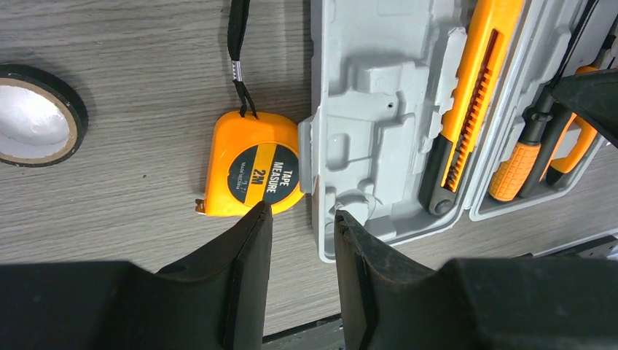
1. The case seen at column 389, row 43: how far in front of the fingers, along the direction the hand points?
The case is 8.2 cm ahead.
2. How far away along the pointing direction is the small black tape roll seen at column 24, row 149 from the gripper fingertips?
Close to 1.6 cm.
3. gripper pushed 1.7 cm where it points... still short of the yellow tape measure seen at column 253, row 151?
yep
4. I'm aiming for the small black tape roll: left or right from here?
Confirmed: left.
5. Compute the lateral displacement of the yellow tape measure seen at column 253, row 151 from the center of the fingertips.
Maybe 2.6 cm to the left.
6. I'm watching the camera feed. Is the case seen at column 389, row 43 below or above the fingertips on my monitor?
The case seen at column 389, row 43 appears above the fingertips in the photo.
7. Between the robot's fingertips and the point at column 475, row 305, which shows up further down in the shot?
The point at column 475, row 305 is further down in the shot.
